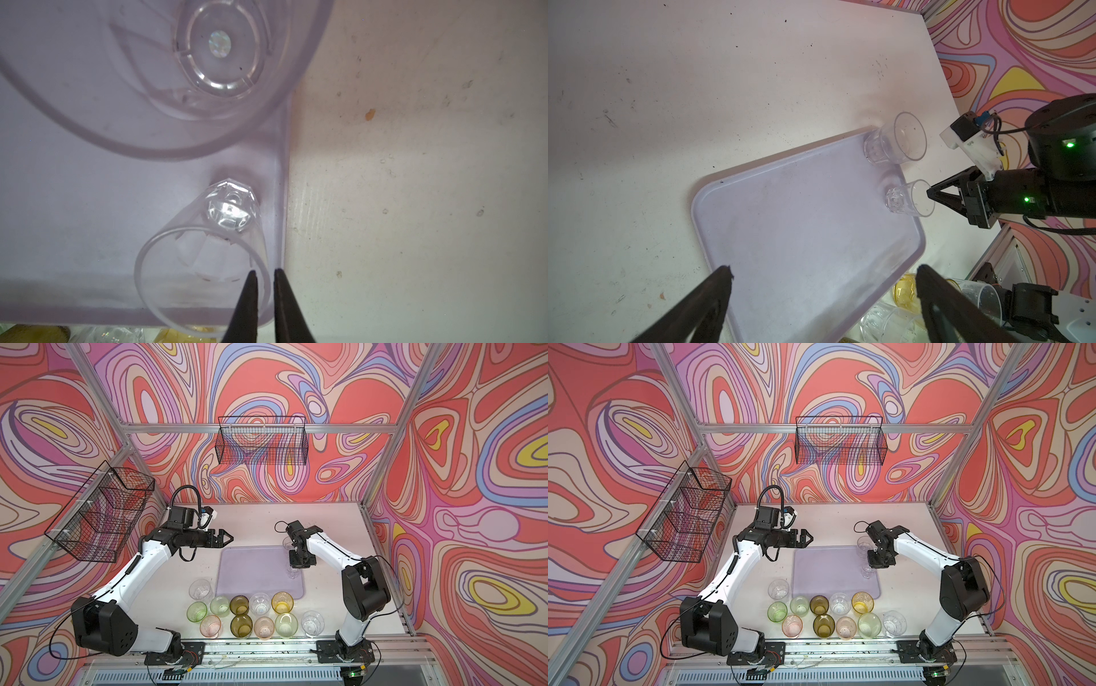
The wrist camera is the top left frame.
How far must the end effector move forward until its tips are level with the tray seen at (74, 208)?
Roughly 69 mm.

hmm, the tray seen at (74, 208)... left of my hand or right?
Looks like left.

